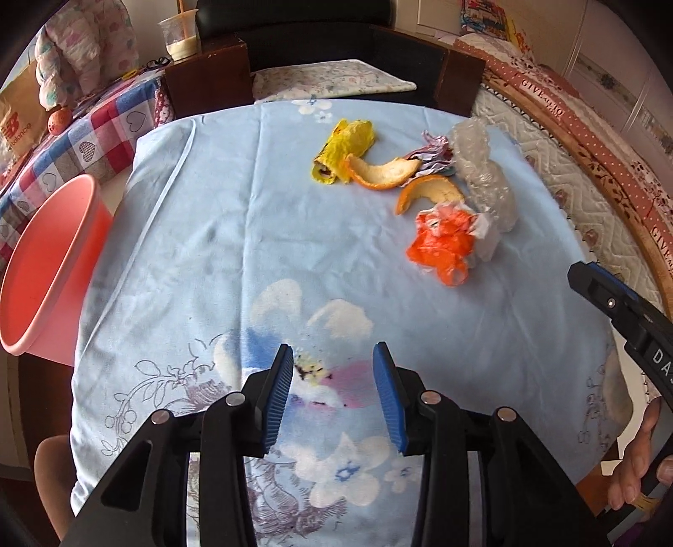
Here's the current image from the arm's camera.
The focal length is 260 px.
Give me the range from the camera to the surface at (351,436).
=> 5.0 inches
Give me the range from the camera to the desk located at (202,261).
=> 6.9 inches
Give me the range from the camera to the surface at (519,183).
=> 9.5 inches
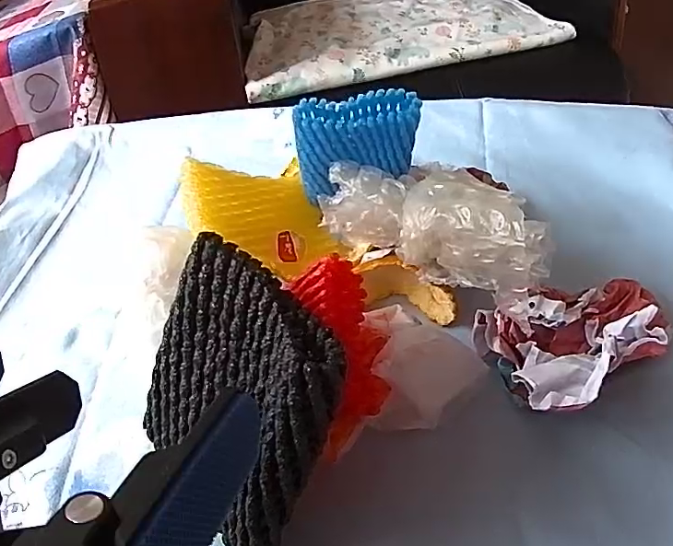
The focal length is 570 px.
Give me the range from the camera to the surface at (474,280).
=> 8.6 inches
Give me the range from the camera to the surface at (58,111).
=> 27.5 inches
Give me the range from the camera to the surface at (137,187).
=> 15.3 inches
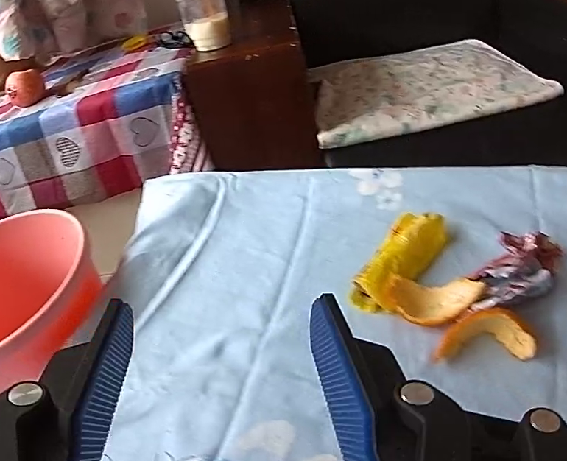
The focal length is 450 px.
Give me the range from the camera to the crumpled yellow wrapper located at (403,257).
=> 12.6 inches
Give me the range from the camera to the black armchair located at (425,15).
=> 39.9 inches
Give me the range from the camera to the checked-cloth table located at (12,154).
=> 28.6 inches
